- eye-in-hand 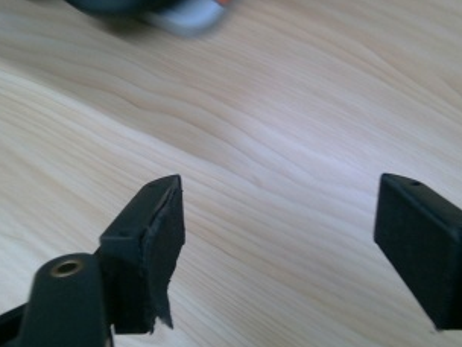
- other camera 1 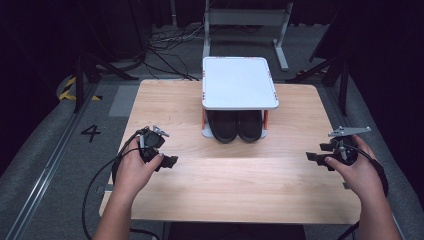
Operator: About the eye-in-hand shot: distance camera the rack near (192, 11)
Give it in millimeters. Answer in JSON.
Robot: {"value_mm": 247}
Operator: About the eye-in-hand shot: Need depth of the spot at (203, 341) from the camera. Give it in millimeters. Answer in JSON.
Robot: {"value_mm": 174}
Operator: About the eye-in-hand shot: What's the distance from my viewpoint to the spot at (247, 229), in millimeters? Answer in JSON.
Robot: {"value_mm": 194}
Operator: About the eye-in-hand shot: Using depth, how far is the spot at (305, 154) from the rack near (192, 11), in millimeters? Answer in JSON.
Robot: {"value_mm": 138}
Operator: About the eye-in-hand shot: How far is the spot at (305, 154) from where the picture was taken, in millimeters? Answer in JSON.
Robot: {"value_mm": 208}
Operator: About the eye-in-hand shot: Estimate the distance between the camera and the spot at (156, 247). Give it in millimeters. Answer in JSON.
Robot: {"value_mm": 74}
